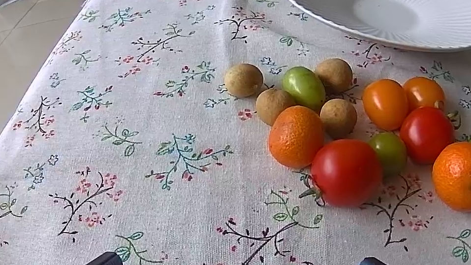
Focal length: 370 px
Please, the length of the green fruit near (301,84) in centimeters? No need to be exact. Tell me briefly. About 3 cm.
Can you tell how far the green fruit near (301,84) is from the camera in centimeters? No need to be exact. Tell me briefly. Around 24 cm.
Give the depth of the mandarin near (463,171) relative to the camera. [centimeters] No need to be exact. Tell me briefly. Looks like 17 cm.
